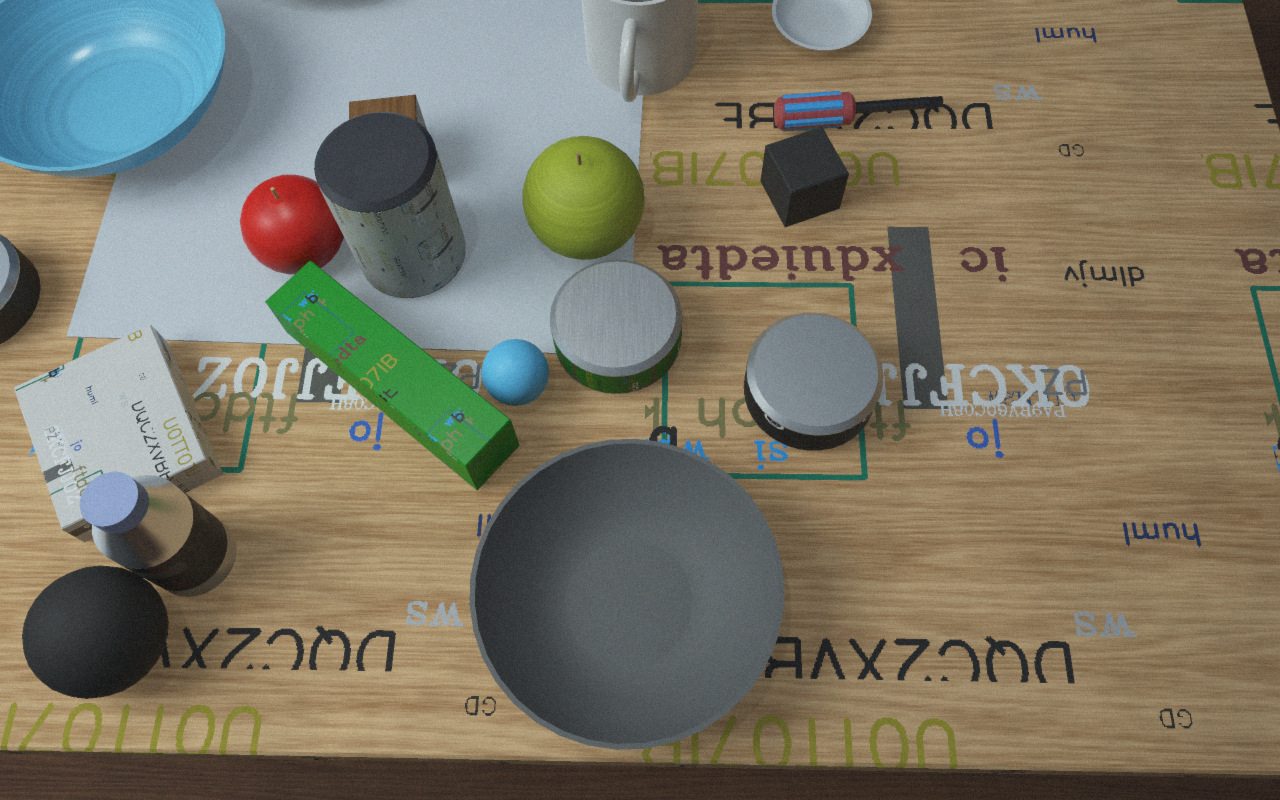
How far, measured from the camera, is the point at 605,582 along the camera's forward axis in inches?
24.57

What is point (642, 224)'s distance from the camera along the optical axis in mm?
733

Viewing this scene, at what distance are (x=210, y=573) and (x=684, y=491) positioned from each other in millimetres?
286

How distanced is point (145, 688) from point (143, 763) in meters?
0.683

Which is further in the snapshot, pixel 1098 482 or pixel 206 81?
pixel 206 81

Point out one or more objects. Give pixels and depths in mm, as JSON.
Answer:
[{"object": "ball", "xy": [95, 632], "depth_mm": 553}, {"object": "mug", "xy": [644, 36], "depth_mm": 723}]

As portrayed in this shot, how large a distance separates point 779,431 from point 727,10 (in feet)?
1.201

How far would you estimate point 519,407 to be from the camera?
0.677 m

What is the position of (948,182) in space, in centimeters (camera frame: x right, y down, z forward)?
(22.0, -15.5, 74.2)

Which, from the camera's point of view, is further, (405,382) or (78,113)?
(78,113)

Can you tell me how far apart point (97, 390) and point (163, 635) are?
0.172m

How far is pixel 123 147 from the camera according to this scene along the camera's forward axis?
0.763 metres

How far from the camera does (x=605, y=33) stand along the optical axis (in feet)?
2.397

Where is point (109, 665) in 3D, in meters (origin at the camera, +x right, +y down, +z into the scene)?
(-0.285, 0.143, 0.558)

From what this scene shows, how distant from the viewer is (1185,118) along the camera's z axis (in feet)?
2.498

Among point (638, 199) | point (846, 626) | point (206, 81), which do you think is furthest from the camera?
point (206, 81)

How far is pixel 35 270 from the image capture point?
718 millimetres

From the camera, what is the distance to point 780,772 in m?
1.165
